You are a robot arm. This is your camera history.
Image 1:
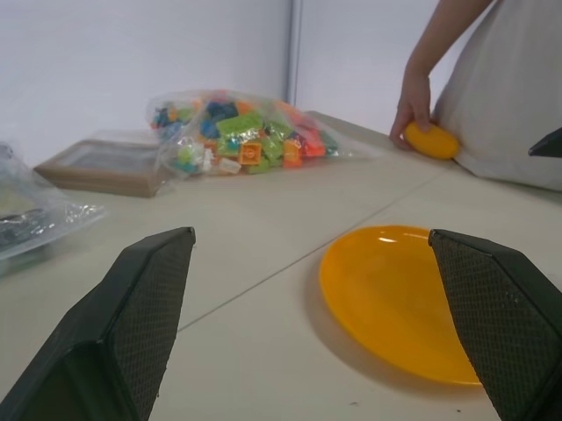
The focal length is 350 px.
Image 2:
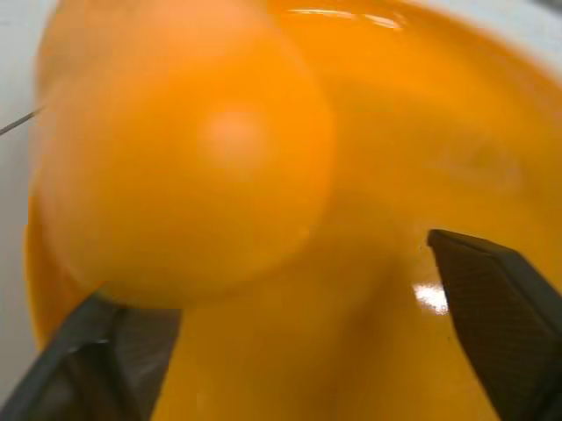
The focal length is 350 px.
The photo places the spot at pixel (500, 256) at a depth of 7.2 cm.
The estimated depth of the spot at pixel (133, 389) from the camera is 6.4 cm.
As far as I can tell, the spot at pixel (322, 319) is 8.9 cm from the camera.
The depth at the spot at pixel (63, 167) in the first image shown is 47.9 cm.
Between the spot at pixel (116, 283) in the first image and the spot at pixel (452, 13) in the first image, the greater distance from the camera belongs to the spot at pixel (452, 13) in the first image.
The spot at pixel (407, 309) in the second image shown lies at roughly 9.6 cm from the camera.
